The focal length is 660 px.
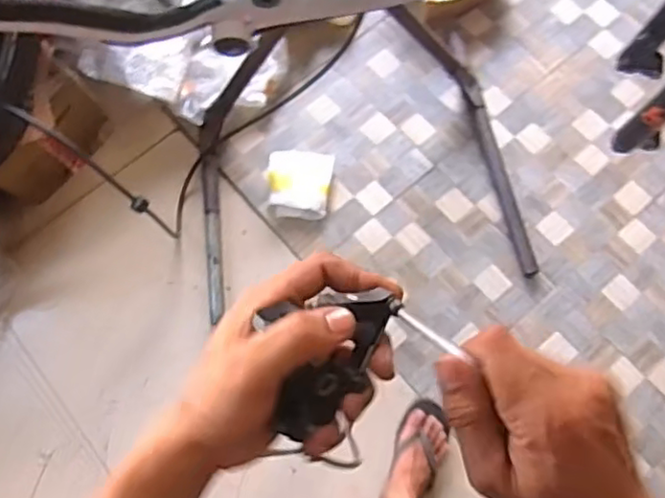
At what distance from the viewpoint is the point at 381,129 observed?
5.296 feet

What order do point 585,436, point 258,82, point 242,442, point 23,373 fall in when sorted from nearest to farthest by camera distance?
point 585,436
point 242,442
point 23,373
point 258,82

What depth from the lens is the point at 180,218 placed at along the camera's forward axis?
5.086ft

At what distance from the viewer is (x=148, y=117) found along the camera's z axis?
5.326 ft

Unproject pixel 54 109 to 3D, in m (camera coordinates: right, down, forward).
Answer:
(-0.597, -0.299, 1.415)

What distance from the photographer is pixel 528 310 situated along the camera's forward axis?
1467 millimetres

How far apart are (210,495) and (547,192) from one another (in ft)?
3.314

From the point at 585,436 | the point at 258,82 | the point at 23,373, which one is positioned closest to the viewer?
the point at 585,436

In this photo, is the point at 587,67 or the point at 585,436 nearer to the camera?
the point at 585,436

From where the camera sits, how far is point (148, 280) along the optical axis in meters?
1.526

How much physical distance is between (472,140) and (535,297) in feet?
1.337

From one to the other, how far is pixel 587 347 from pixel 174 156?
107.2cm

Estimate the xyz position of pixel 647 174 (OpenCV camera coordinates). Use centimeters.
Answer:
(74.4, -17.6, 156.1)

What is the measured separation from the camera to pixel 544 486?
0.308m

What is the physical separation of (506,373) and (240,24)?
592 mm

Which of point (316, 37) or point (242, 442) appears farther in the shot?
point (316, 37)

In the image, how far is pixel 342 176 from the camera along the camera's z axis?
158.1 centimetres

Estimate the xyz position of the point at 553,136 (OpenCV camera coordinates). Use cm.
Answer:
(54.3, -27.7, 162.2)

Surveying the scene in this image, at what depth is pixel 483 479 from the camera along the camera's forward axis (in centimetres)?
32.3

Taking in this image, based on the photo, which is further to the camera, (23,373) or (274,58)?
(274,58)

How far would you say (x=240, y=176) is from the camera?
1570 mm

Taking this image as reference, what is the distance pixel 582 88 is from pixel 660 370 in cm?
72.5

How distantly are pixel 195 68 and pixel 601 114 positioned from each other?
3.335 feet
